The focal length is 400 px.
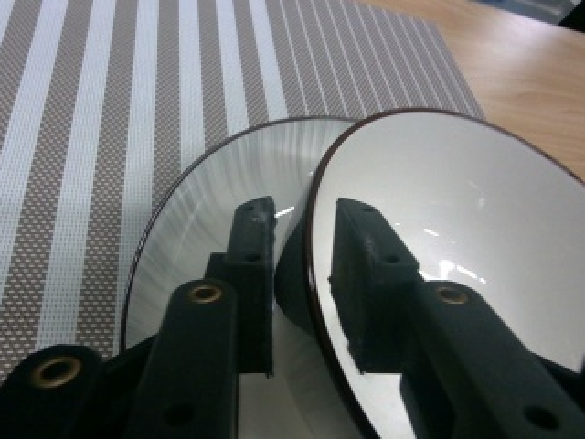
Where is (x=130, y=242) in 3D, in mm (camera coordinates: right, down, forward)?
(-61, 9, 145)

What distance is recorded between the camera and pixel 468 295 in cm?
7.3

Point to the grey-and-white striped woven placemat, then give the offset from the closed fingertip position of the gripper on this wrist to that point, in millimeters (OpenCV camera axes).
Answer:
(61, 138), offset (-97, -41, 43)

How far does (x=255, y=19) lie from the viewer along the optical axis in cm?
24.9

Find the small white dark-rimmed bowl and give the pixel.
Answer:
(483,247)

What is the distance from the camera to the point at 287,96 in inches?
8.67

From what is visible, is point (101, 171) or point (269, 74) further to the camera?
point (269, 74)

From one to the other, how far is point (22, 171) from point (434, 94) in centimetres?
24.7

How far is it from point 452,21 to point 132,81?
0.951 feet

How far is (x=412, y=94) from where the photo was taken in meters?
0.266

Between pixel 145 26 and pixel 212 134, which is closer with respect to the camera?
pixel 212 134

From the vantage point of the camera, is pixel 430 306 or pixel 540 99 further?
pixel 540 99

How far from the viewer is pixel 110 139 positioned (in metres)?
0.165

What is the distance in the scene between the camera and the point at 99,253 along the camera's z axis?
138 millimetres

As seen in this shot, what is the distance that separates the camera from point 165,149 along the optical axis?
172mm

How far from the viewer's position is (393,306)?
0.258 feet

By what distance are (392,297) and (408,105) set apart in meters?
0.205

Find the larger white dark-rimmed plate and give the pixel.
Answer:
[198, 220]

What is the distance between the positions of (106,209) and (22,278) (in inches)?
1.47

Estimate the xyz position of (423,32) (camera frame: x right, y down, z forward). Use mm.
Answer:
(103, -148, 319)
